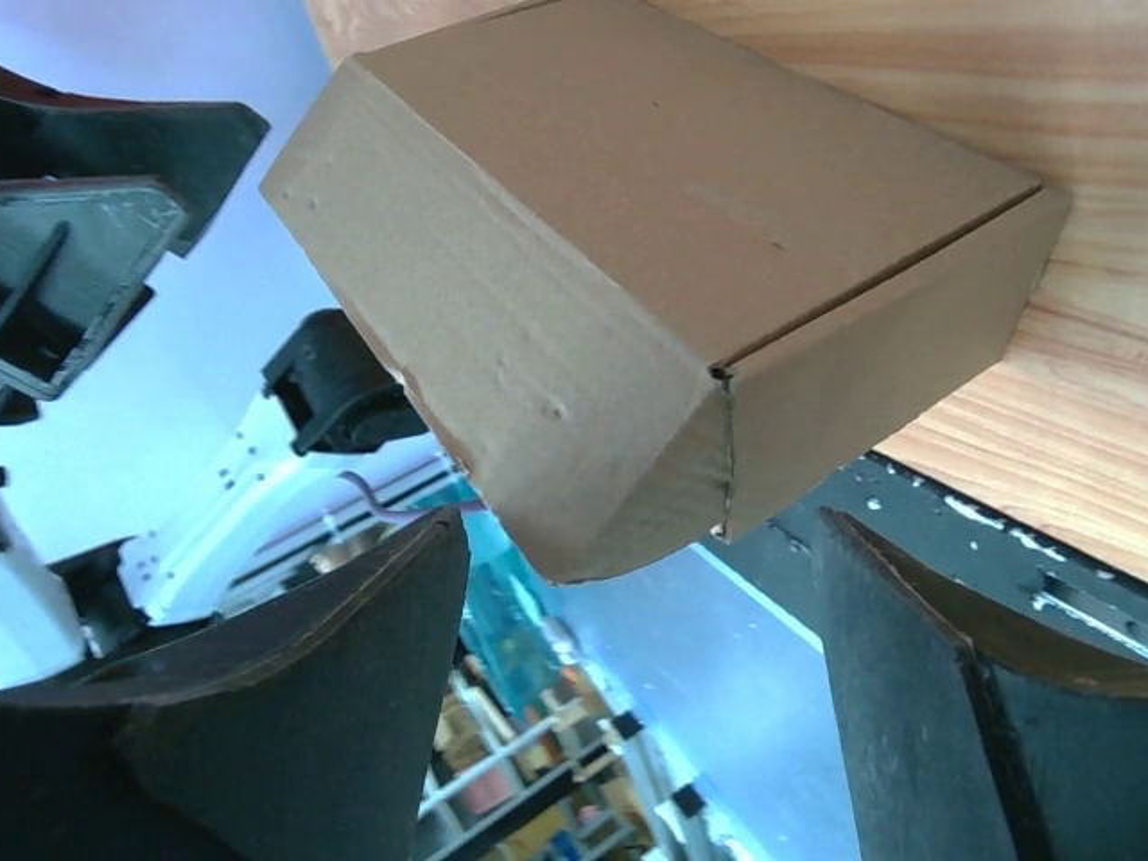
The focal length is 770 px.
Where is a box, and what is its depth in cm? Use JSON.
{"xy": [677, 269], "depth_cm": 14.5}
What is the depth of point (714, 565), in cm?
41.5
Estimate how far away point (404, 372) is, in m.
0.172
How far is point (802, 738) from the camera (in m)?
0.428
